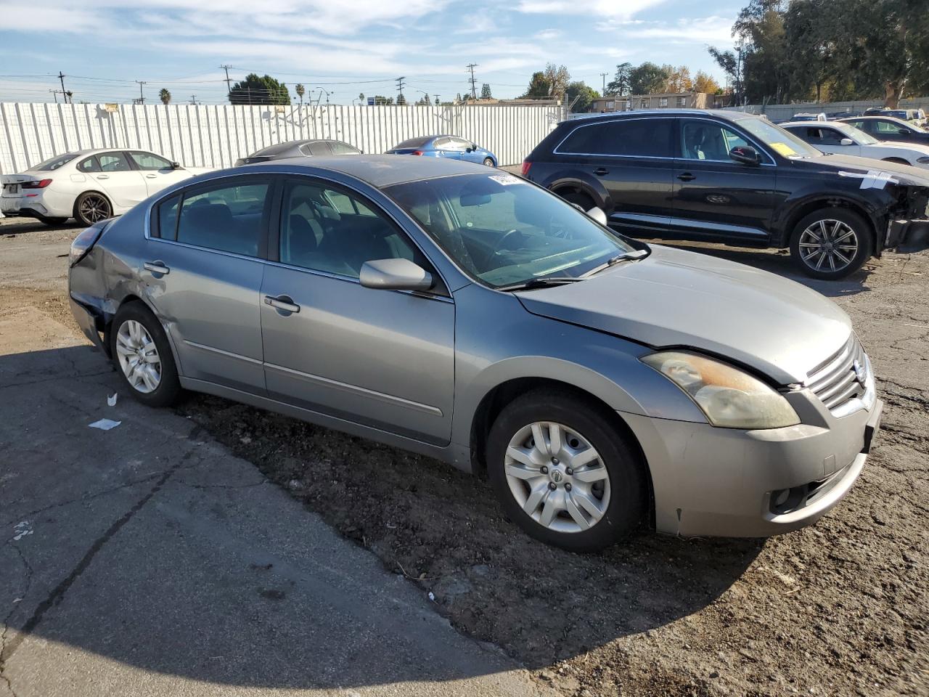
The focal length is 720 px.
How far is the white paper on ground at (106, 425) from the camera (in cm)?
469.9
